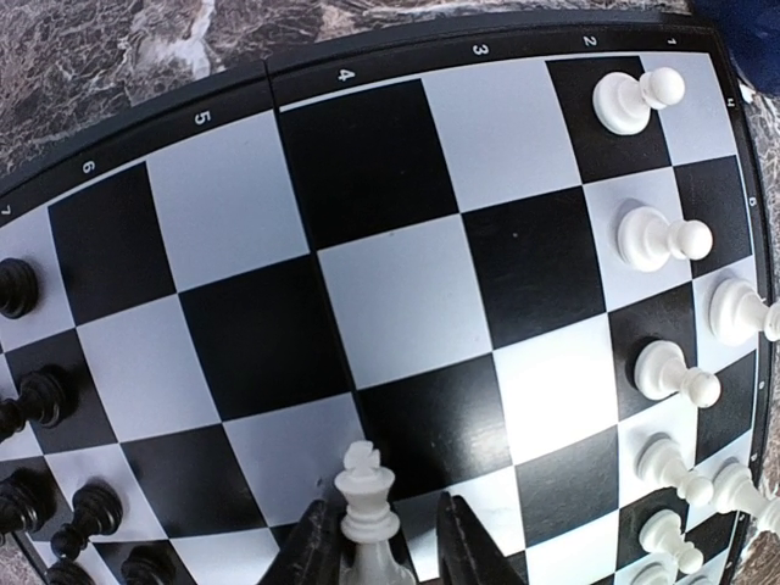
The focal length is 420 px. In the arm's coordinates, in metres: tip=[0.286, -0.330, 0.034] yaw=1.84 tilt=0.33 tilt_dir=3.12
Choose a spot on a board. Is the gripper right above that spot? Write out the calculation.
Board: pixel (339, 243)
Spot straight below the gripper: (389, 515)
Error right in the picture ≈ -0.009 m
Error up in the picture ≈ 0.065 m
Picture right, in the arm's axes = (cos(yaw), sin(yaw)) = (cos(1.84), sin(1.84)) = (-0.266, 0.964)
Picture up, in the arm's axes = (-sin(yaw), cos(yaw)) = (-0.964, -0.266)
Move = error right × picture right + error up × picture up = -0.009 × (-0.266, 0.964) + 0.065 × (-0.964, -0.266) = (-0.060, -0.026) m
Target = tip + move = (0.286, -0.330) + (-0.060, -0.026) = (0.226, -0.356) m
Distance to move = √((-0.060)² + (-0.026)²) = 0.065 m
Lined up (within 0.02 m)? 0.065 ≥ 0.02, so no
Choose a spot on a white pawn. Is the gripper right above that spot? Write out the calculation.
White pawn: pixel (624, 100)
Spot straight below the gripper: (389, 515)
Error right in the picture ≈ 0.056 m
Error up in the picture ≈ 0.099 m
Picture right, in the arm's axes = (cos(yaw), sin(yaw)) = (cos(1.84), sin(1.84)) = (-0.266, 0.964)
Picture up, in the arm's axes = (-sin(yaw), cos(yaw)) = (-0.964, -0.266)
Move = error right × picture right + error up × picture up = 0.056 × (-0.266, 0.964) + 0.099 × (-0.964, -0.266) = (-0.110, 0.028) m
Target = tip + move = (0.286, -0.330) + (-0.110, 0.028) = (0.176, -0.302) m
Distance to move = √((-0.110)² + 0.028²) = 0.114 m
Lined up (within 0.02 m)? 0.114 ≥ 0.02, so no
